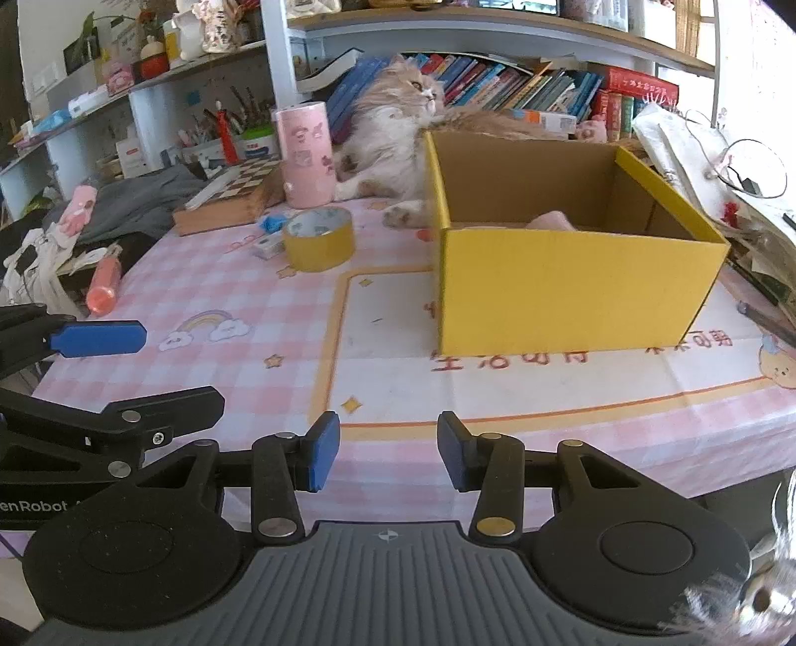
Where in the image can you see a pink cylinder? (304, 154)
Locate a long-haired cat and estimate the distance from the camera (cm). (398, 138), 52.6 centimeters
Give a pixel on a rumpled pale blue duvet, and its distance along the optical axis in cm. I can't spot any rumpled pale blue duvet.
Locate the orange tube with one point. (104, 288)
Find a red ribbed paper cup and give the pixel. I don't see a red ribbed paper cup.
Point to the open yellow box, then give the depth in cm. (572, 293), 23.6 centimeters
